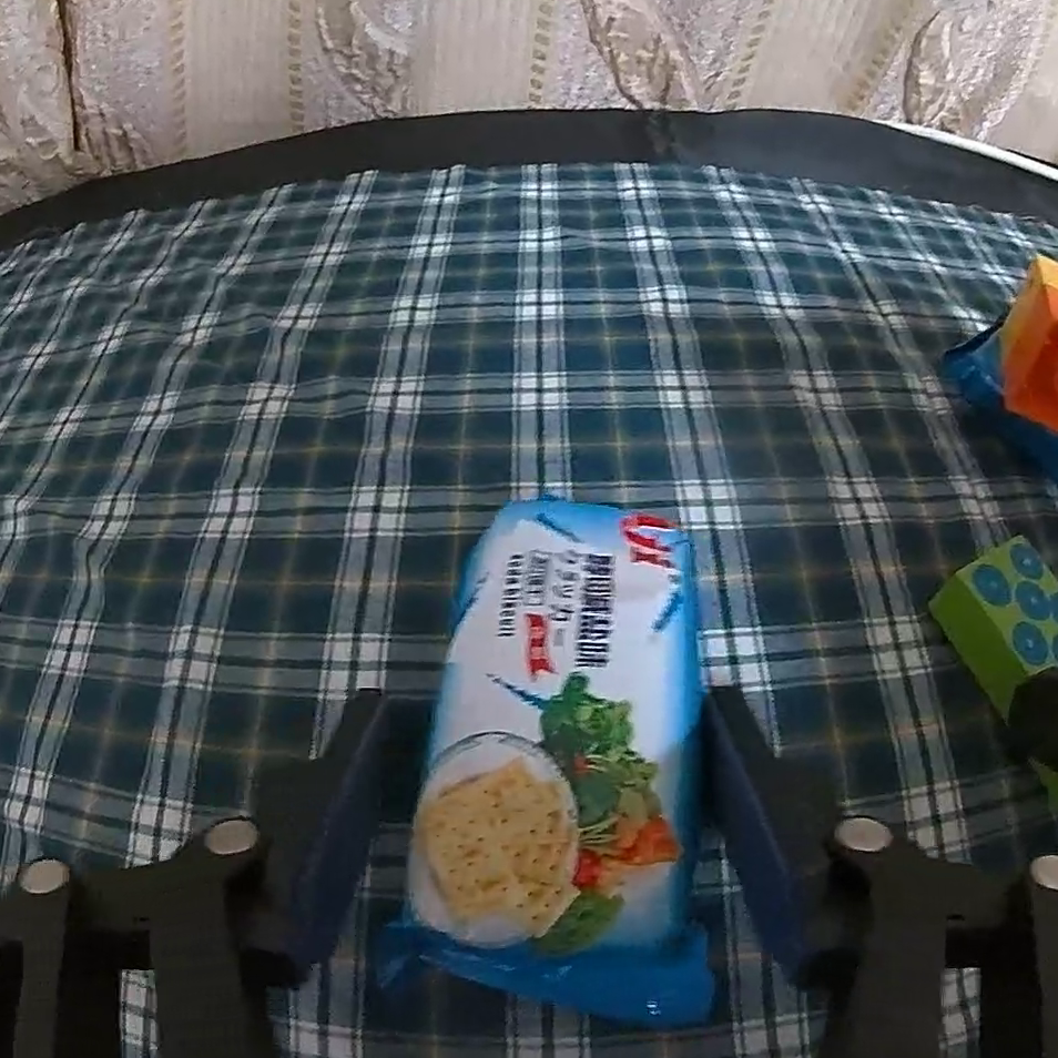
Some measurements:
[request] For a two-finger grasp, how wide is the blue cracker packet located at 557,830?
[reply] 4 centimetres
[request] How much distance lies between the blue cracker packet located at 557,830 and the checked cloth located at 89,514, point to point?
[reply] 15 centimetres
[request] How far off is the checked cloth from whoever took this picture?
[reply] 15 centimetres
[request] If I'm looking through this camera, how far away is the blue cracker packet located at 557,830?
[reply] 9 centimetres
